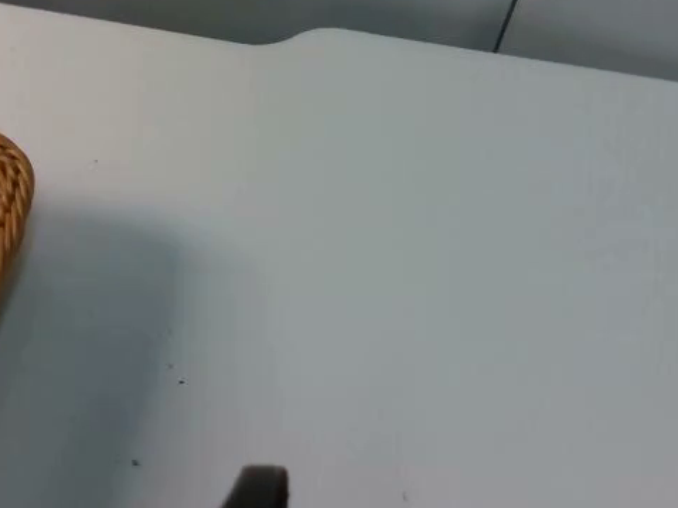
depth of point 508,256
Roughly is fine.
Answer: Approximately 501 mm
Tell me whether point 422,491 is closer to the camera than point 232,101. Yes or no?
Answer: Yes
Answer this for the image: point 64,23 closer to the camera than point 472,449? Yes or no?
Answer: No
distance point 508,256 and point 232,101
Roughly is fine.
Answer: Approximately 194 mm
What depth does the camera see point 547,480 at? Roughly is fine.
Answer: Approximately 431 mm
